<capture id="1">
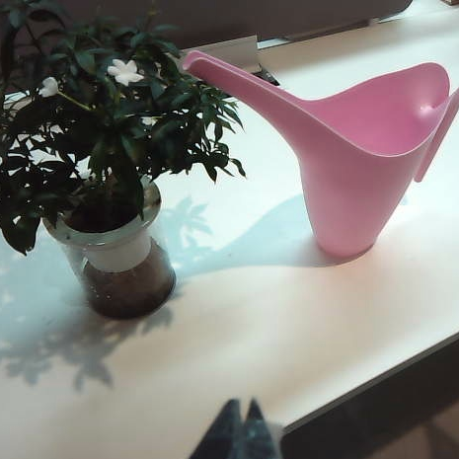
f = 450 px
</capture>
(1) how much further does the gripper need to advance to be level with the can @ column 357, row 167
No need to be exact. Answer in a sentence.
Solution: The remaining forward travel before the fingers are even with the can @ column 357, row 167 is 14 inches.
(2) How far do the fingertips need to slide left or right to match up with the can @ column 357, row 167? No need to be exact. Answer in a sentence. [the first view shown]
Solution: Lining my fingers up with the can @ column 357, row 167 takes a sideways move of 3 inches to the right.
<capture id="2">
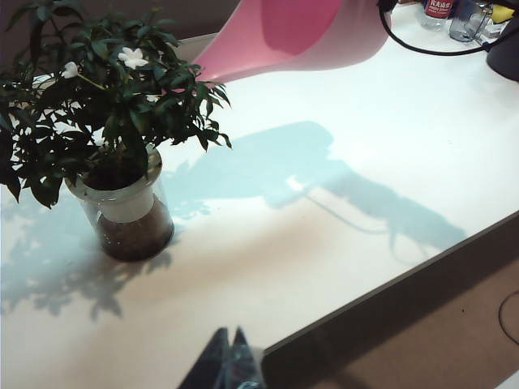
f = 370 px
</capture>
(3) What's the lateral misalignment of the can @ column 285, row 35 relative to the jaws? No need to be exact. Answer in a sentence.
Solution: The side-to-side move that centers the gripper on the can @ column 285, row 35 is 1 inch to the right.
